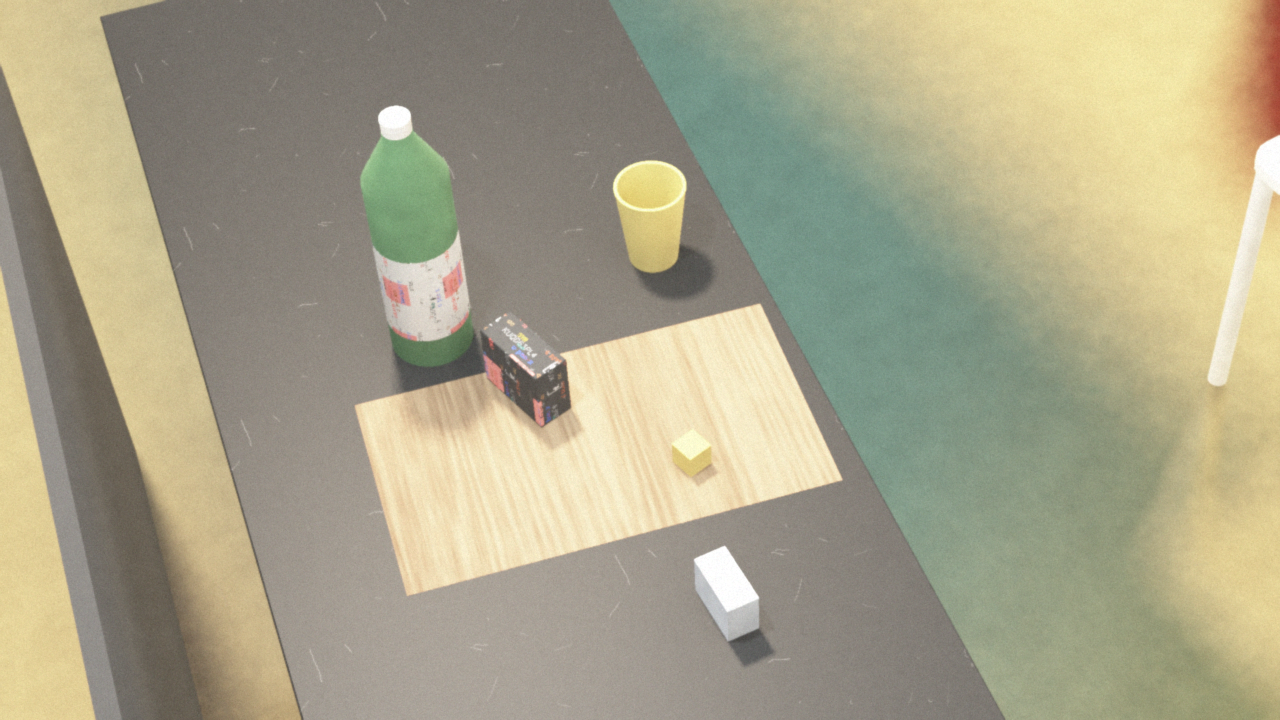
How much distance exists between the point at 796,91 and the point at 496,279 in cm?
151.7

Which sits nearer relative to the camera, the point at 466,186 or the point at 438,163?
the point at 438,163

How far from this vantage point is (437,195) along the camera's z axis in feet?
6.79

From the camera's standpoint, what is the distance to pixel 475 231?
2.36m

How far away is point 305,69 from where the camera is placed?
2.56 m

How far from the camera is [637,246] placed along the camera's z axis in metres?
2.28

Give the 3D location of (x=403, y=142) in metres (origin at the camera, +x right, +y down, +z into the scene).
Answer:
(-0.227, -0.209, 2.035)

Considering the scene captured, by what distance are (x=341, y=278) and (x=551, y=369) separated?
0.33m

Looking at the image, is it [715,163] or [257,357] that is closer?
[257,357]

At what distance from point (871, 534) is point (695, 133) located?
169.5 centimetres

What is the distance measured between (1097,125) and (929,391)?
2.229ft

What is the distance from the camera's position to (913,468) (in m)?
3.14

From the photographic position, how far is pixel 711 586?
1967mm

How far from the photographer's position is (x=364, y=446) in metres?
2.16

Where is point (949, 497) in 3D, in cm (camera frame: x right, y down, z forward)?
(45.4, 20.2, 310.5)

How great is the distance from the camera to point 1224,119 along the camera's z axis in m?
3.62

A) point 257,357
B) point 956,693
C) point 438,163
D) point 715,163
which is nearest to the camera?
point 956,693

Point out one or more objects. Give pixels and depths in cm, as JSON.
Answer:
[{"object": "cup", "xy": [651, 213], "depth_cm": 222.7}, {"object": "cube", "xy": [691, 453], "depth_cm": 210.1}]
